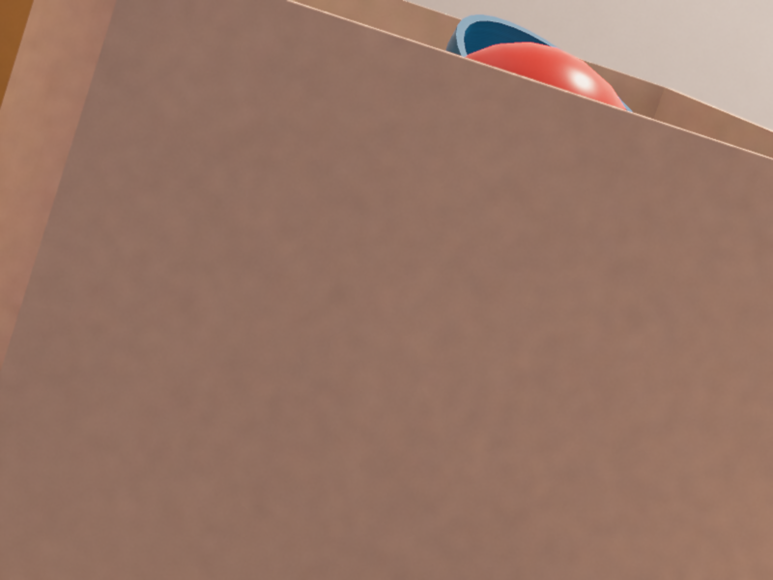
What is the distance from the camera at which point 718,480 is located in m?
0.575

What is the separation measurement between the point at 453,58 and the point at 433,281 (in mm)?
54

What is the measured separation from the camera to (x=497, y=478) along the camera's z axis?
1.852ft

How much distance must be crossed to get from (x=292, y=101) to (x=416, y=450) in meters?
0.092

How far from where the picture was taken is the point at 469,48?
2.508 ft

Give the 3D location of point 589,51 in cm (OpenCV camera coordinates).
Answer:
(31.5, -36.9, 354.3)

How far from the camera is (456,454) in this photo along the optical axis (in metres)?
0.561

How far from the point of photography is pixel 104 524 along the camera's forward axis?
55.0 cm

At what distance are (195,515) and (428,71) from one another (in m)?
0.121

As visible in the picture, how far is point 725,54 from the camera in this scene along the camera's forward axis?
135.59 inches

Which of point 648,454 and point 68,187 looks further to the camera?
point 648,454

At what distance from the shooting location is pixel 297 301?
54.6cm

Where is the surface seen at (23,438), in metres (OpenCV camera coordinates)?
(-0.086, 0.035, 0.542)

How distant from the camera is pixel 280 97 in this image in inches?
21.09

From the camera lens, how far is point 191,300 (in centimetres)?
54.2

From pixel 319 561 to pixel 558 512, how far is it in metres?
0.061

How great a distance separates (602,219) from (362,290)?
61 millimetres

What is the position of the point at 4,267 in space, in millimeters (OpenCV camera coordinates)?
(-105, -6, 625)

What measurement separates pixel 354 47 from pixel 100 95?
0.060 metres
